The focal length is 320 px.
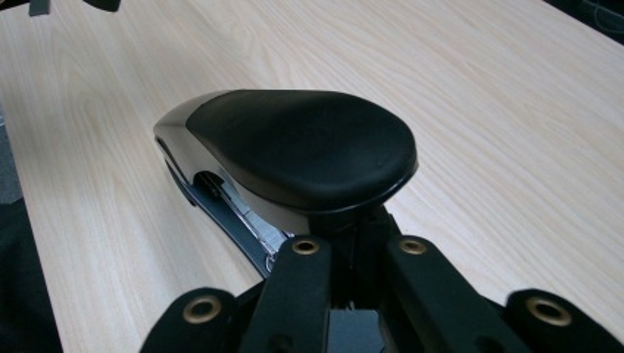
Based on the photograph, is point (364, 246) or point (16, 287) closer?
point (364, 246)

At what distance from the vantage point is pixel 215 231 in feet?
0.816

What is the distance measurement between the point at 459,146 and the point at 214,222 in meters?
0.225

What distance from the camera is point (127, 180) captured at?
27.1 centimetres

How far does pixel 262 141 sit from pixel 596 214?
0.987 feet

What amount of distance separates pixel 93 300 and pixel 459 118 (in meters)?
0.340

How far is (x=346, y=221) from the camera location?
0.079 m

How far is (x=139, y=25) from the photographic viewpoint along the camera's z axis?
0.373 meters

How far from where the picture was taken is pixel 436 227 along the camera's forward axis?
252 millimetres

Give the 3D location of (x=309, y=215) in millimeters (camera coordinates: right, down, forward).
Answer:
(0, 10, 79)

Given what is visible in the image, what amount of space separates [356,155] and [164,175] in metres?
0.238

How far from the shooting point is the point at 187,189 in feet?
0.818

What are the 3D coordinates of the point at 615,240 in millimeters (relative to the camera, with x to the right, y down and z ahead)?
(237, 50, 248)

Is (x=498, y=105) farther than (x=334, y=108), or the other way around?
(x=498, y=105)

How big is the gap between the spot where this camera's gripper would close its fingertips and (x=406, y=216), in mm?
161

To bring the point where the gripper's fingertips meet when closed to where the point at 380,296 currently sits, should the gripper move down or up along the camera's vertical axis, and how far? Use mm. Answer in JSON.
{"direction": "down", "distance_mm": 24}

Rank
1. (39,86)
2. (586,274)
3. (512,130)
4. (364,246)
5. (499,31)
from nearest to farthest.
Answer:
(364,246)
(586,274)
(512,130)
(39,86)
(499,31)

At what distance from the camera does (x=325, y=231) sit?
0.266ft

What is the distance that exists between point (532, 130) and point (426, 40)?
150mm

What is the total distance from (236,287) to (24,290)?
0.553 ft

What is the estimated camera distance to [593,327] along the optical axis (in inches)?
2.10

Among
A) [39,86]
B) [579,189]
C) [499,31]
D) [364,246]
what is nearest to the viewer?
[364,246]

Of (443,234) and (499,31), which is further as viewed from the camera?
(499,31)

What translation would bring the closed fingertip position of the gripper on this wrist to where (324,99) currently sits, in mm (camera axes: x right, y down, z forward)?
(-5, -29, -17)

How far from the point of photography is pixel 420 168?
0.279 metres

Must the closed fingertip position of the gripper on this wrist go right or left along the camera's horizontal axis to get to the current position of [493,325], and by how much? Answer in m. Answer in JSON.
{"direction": "right", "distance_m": 0.020}

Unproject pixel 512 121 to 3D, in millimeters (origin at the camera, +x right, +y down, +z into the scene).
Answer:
(194, -53, 307)
